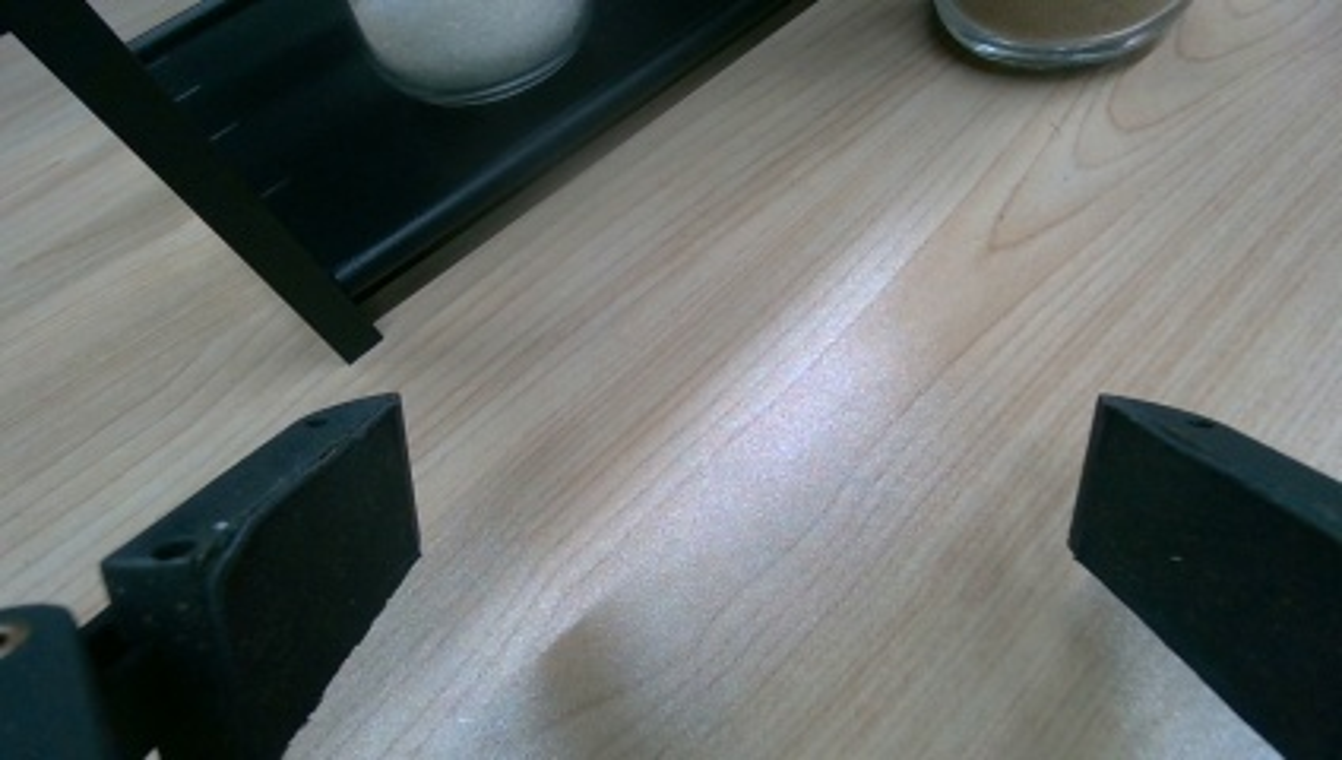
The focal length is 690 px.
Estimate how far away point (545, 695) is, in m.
0.107
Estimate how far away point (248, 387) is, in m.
0.161
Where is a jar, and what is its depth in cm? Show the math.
Pixel: (463, 52)
Endpoints: (368, 52), (574, 52)
Span in pixels = 574 - 368 = 206 px
Real span: about 5.4 cm
Depth = focal length * real span / span in pixels = 690 * 5.4 / 206 = 18.1 cm
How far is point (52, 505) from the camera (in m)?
0.153
